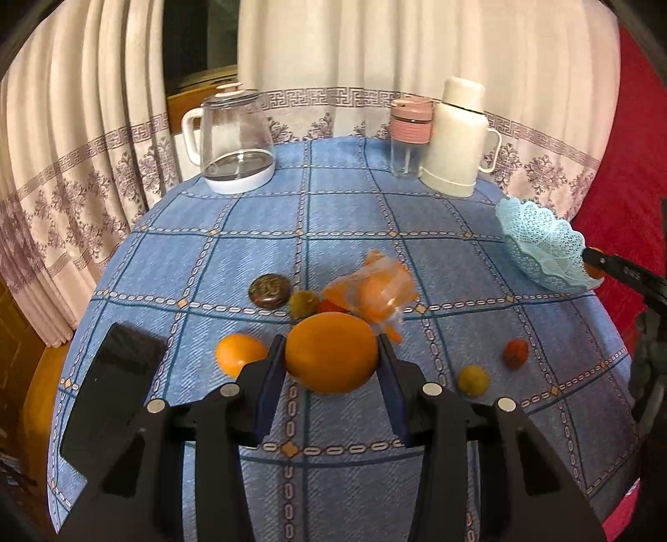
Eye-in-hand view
Input: Jaw opening for the orange at (329, 349)?
Output: Roughly 4 cm
